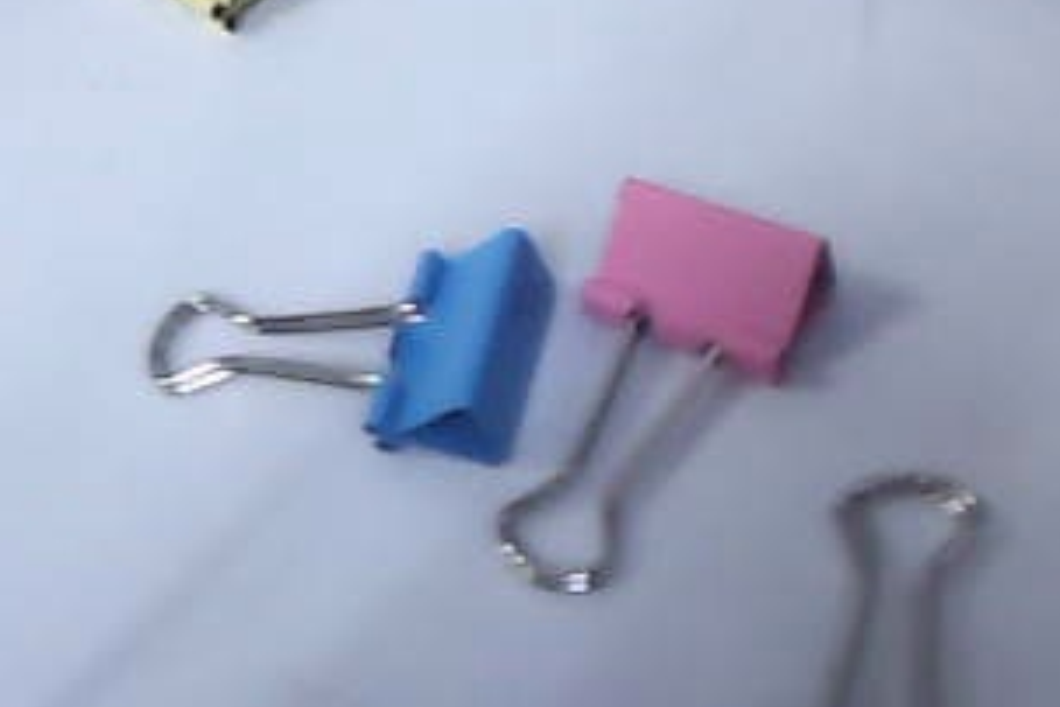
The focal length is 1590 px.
How long is the pink clip at (x=718, y=278), as best you can tell? -> About 1.0in.
The blue clip at (x=470, y=323) is how far from the camera? -> About 7.0in.
Could you estimate how far the pink clip at (x=718, y=278) is from the camera? -> About 7.0in.
How wide must the gripper open to fit around the pink clip at (x=718, y=278)? -> About 0.6in.
